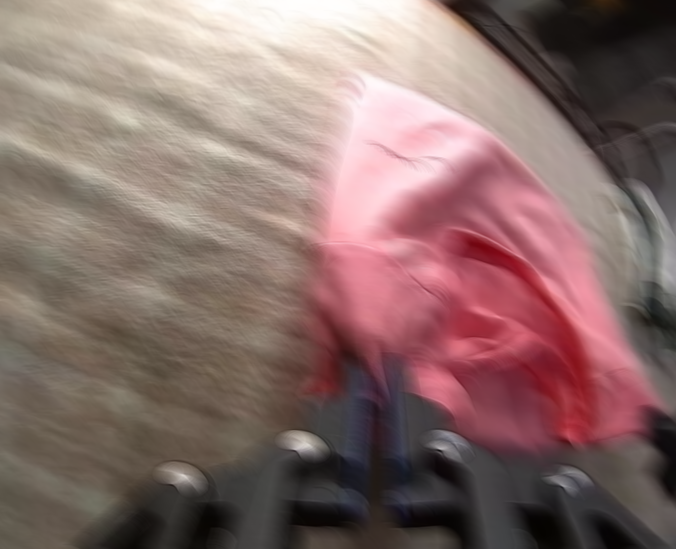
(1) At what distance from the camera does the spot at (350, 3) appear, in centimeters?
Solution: 27.5 centimeters
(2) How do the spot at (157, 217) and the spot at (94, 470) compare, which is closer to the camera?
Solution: The spot at (94, 470)
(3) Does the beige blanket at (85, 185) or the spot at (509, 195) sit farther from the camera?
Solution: The spot at (509, 195)
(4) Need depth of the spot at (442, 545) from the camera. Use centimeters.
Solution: 16.2 centimeters
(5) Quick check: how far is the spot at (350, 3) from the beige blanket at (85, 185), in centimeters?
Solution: 26.3 centimeters
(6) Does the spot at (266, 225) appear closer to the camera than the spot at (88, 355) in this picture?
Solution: No
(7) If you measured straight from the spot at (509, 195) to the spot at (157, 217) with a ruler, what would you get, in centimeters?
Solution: 23.1 centimeters
